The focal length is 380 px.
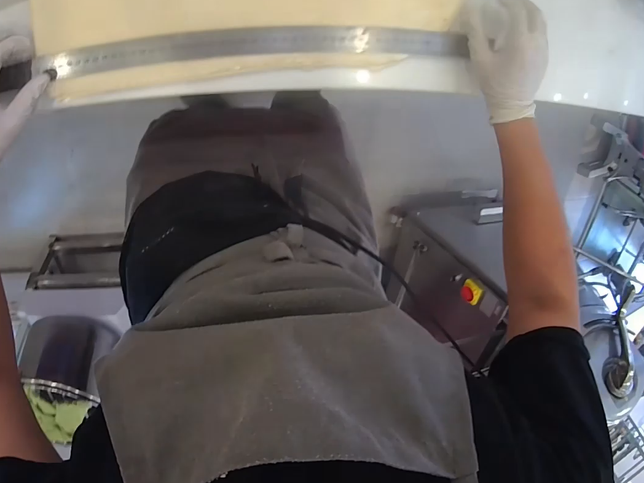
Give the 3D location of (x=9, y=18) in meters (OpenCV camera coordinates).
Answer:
(-0.312, -0.210, 0.225)

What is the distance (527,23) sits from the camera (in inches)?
12.11

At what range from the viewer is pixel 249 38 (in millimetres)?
319

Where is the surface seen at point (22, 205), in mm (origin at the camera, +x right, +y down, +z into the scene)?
(-1144, -99, 1104)

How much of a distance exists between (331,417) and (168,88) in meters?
0.326

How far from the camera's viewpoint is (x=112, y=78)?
0.305 meters

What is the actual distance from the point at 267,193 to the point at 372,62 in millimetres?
187

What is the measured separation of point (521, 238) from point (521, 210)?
0.101 ft

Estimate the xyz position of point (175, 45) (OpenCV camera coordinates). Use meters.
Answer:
(-0.141, -0.184, 0.304)

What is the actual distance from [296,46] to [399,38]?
11.1 centimetres

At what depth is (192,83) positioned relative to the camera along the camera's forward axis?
0.336 m

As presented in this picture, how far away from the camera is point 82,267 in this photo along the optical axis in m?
1.375

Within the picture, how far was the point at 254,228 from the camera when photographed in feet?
1.247

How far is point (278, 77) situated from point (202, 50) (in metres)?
0.083

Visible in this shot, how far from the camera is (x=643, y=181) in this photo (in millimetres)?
1529

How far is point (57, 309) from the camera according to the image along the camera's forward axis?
0.980m

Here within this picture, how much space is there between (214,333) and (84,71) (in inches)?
11.06

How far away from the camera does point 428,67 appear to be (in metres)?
0.380
